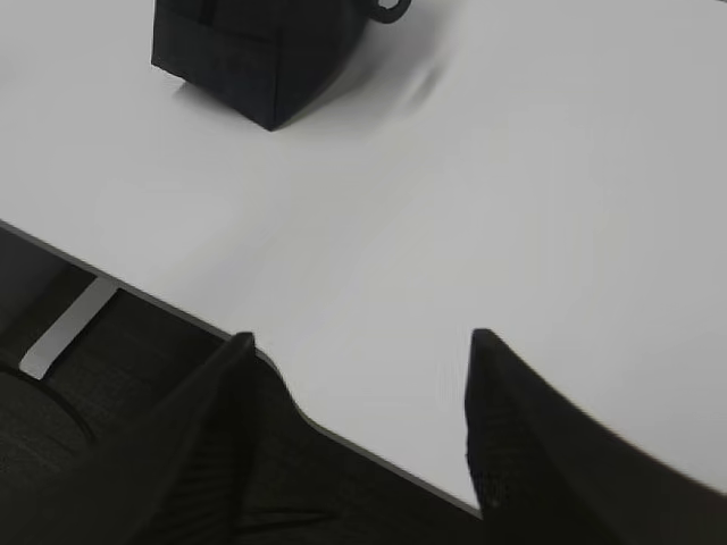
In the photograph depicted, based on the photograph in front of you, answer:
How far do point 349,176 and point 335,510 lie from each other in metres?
0.85

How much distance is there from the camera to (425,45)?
1.822 ft

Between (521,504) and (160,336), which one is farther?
(160,336)

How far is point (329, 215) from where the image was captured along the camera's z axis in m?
0.44

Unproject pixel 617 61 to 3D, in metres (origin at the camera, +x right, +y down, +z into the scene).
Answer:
(0.241, -0.182, 0.540)

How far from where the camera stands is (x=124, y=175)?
0.46 metres

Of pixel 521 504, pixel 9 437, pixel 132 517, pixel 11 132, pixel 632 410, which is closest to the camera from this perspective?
pixel 132 517

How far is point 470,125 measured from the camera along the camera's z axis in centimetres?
49.3

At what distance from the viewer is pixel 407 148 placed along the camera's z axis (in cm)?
47.9

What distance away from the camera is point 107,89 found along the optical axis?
516mm

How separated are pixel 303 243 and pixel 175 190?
0.388 feet

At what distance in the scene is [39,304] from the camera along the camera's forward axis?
3.922 feet

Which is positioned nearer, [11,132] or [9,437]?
[11,132]

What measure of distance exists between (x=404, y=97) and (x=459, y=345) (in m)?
0.25

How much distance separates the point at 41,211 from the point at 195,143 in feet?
0.43

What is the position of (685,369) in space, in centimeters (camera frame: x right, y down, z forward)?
(20.7, 7.6, 36.4)

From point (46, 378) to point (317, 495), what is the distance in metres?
0.60

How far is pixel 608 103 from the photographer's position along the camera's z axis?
1.663 ft

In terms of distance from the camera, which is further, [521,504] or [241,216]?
[241,216]

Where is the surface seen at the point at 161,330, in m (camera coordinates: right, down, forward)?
(-0.442, 0.172, 1.214)

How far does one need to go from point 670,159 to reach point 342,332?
0.31 m

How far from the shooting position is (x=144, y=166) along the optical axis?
0.46m

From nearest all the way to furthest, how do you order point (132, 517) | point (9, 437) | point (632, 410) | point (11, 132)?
1. point (132, 517)
2. point (632, 410)
3. point (11, 132)
4. point (9, 437)
